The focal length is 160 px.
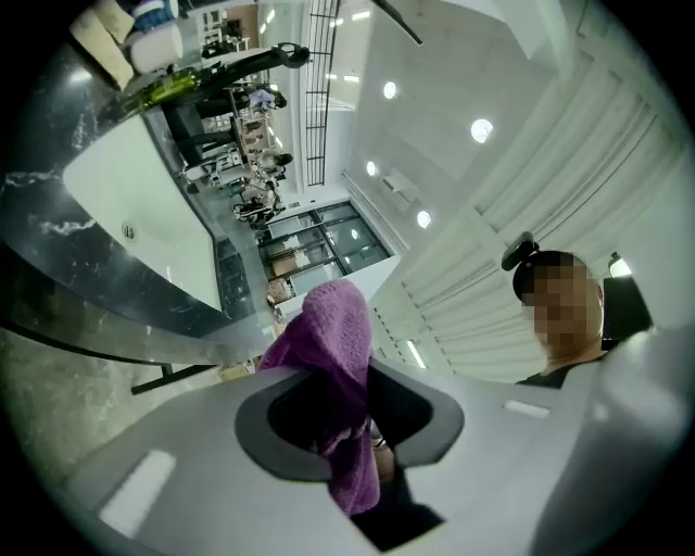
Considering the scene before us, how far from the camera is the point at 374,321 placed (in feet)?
14.532

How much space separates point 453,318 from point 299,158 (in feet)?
21.072

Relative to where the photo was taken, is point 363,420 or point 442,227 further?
point 442,227

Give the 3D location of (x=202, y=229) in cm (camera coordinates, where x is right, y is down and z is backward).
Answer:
(-44.9, -15.5, -40.8)

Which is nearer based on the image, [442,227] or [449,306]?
[442,227]

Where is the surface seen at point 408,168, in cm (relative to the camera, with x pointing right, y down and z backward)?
(189.8, -330.4, -419.6)

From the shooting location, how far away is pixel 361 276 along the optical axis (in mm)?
4924

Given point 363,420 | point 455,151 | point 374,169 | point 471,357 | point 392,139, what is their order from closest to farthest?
point 363,420, point 471,357, point 455,151, point 392,139, point 374,169

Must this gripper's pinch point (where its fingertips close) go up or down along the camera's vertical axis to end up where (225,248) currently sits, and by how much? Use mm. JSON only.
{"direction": "up", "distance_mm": 175}

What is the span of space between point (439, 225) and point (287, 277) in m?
4.366

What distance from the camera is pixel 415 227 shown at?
16.264ft

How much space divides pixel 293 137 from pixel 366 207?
3662mm

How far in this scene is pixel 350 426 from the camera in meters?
0.089

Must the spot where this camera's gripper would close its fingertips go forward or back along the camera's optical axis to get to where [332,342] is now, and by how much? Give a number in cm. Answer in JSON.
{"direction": "back", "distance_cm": 2.0}

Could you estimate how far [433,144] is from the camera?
320.0 cm

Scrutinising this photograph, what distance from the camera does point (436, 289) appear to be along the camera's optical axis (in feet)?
7.514

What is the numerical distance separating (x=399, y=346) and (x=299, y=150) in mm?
6903

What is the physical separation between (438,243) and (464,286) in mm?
648

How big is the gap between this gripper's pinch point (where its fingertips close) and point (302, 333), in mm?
44

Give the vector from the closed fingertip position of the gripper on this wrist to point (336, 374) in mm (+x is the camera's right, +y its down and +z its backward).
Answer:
(-13, 2, 22)

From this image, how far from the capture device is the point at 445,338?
7.957 feet

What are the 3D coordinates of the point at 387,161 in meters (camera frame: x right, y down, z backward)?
(1.385, -3.917, -4.681)

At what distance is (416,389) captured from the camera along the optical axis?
66mm

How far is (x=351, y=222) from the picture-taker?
6.330 metres

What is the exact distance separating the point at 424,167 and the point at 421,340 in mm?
4436

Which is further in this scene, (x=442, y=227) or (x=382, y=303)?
(x=382, y=303)

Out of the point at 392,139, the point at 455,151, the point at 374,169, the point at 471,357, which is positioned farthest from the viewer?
the point at 374,169
